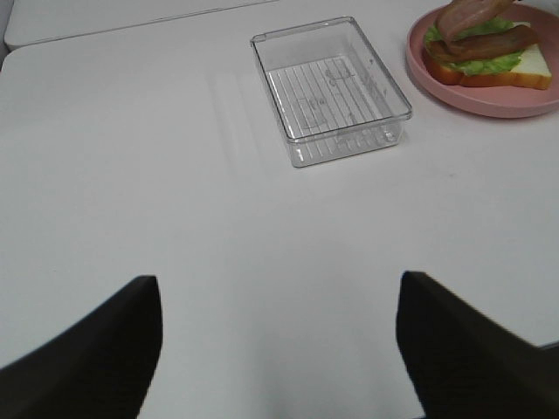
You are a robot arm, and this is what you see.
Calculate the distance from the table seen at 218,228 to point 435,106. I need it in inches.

~11.5 inches

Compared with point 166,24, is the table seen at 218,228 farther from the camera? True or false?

False

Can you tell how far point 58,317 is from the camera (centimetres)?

~37.7 centimetres

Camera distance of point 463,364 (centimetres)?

~8.5 centimetres

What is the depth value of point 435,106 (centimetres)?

~51.0 centimetres

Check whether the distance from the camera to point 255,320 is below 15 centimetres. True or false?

False

